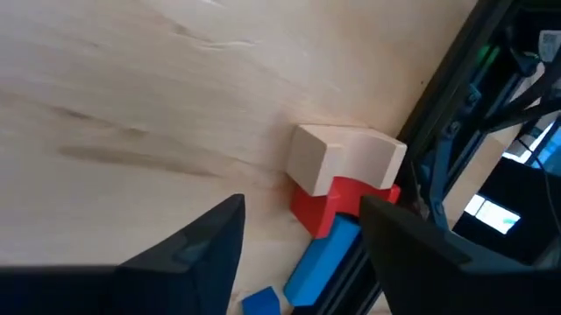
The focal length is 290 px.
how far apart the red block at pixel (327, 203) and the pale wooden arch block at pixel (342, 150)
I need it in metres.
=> Approximately 0.033 metres.
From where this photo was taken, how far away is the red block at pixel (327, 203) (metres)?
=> 0.164 metres or so.
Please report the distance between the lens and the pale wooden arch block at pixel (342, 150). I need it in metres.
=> 0.152 metres, roughly.
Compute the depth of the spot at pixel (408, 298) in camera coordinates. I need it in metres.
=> The spot at pixel (408, 298) sits about 0.078 metres away.
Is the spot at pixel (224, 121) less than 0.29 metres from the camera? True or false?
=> True.
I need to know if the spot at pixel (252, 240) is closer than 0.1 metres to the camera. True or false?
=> False.
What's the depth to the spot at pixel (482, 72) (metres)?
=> Somewhere near 0.185 metres.
